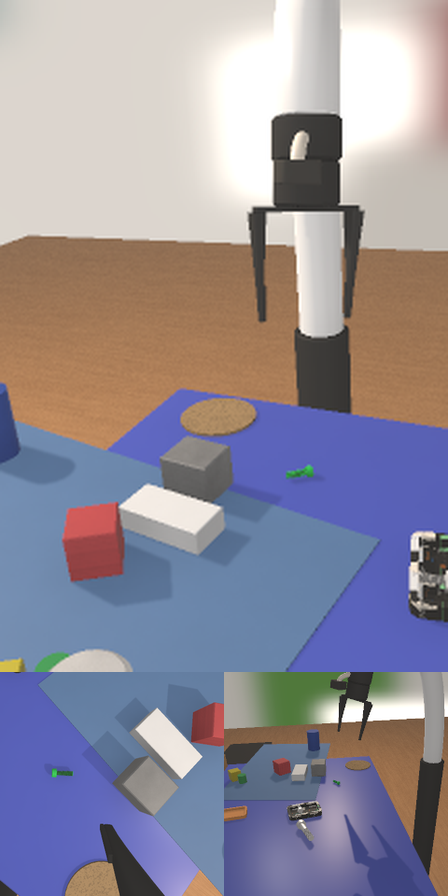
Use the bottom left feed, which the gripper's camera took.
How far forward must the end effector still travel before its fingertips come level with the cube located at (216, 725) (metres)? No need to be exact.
0.16 metres.
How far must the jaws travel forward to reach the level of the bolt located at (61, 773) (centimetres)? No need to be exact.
17 centimetres.
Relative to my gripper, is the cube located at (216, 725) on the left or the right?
Right.
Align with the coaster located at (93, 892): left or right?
Right.
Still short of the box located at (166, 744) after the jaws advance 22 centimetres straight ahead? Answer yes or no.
No.
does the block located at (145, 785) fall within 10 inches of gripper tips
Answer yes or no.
Yes.
